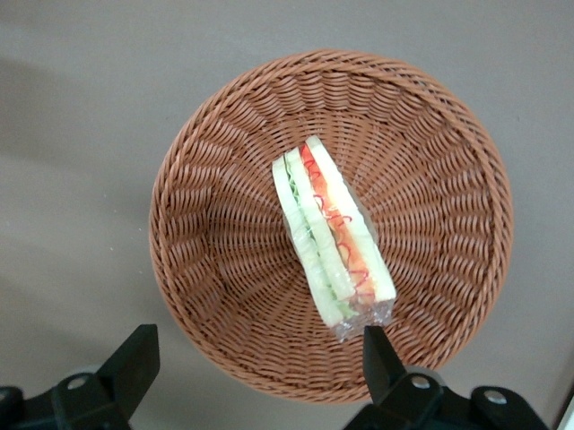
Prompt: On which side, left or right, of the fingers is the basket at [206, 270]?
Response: Left.

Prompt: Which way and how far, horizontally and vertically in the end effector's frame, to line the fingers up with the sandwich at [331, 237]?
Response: Right 4.0 centimeters, up 2.9 centimeters.

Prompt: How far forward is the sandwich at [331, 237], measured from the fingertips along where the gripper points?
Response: 7.4 centimeters.

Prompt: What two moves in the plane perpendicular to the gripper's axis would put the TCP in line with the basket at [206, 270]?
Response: Left 6.4 centimeters, down 2.1 centimeters.

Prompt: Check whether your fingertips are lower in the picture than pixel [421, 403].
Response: No.

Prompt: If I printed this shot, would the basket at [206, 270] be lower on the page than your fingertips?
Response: No.

